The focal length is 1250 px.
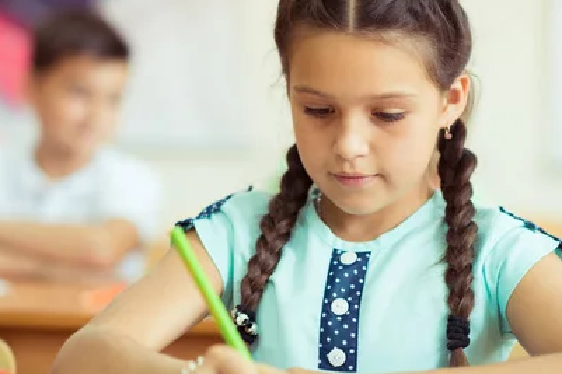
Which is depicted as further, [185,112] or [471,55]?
[185,112]

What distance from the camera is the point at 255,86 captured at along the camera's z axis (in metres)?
4.49

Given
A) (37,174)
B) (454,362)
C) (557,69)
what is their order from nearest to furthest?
(454,362)
(37,174)
(557,69)

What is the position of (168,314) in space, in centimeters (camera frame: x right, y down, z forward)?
(-13, 14, 140)

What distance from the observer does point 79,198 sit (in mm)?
3516

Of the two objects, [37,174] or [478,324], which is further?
[37,174]

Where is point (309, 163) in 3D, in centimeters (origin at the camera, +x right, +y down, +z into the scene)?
(3, -3, 135)

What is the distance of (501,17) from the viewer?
13.9 ft

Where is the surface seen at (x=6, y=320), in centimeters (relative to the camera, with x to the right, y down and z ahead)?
(-52, 25, 234)

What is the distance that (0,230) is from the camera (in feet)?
10.8

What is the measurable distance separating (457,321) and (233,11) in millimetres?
3226

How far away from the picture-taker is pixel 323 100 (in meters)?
1.31

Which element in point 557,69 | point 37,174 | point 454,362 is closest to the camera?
point 454,362

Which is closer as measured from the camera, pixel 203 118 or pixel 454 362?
pixel 454 362

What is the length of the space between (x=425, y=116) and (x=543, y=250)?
20 centimetres

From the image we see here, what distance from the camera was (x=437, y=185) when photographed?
60.6 inches

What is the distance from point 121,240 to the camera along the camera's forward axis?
3380 millimetres

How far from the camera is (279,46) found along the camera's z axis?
145 cm

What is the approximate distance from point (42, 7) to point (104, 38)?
1352 millimetres

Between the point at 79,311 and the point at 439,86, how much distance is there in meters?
1.12

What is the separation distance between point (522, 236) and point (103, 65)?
216 centimetres

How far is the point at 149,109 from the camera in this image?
15.1ft

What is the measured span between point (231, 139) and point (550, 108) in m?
1.12
